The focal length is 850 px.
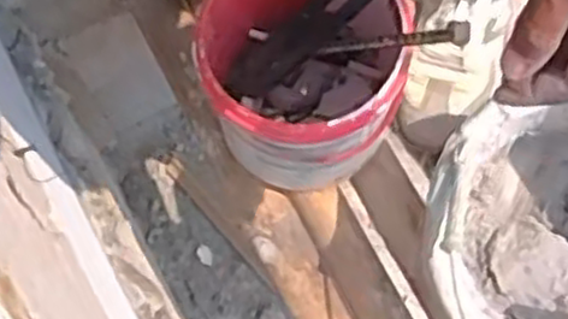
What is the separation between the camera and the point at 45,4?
3.436 ft

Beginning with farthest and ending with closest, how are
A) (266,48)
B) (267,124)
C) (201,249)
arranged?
(201,249) → (266,48) → (267,124)

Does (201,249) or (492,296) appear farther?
(201,249)

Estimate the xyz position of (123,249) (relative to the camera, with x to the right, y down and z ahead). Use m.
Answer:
(-0.176, 0.099, 0.924)

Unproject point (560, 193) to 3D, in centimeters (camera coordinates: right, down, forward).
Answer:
(28.5, 3.5, 89.4)

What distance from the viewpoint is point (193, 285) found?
145.8cm

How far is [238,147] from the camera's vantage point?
0.855 meters

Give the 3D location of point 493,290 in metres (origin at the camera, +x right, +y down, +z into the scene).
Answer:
(0.211, 0.132, 0.866)

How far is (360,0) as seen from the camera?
0.739 metres

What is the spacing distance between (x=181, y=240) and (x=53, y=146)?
568 millimetres

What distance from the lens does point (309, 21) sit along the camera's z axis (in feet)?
2.609

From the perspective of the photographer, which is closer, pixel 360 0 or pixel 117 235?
pixel 360 0

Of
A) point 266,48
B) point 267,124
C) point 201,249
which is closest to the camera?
point 267,124

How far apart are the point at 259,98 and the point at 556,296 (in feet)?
1.165

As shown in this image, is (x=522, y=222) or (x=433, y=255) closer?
(x=433, y=255)

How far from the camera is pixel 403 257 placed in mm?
866

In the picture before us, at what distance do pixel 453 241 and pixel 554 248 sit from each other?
21.7cm

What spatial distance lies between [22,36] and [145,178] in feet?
1.761

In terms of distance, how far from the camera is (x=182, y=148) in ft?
5.026

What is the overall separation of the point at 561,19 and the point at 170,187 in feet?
3.699

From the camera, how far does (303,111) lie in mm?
894

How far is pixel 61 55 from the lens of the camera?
118.5 cm

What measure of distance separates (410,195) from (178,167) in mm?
723
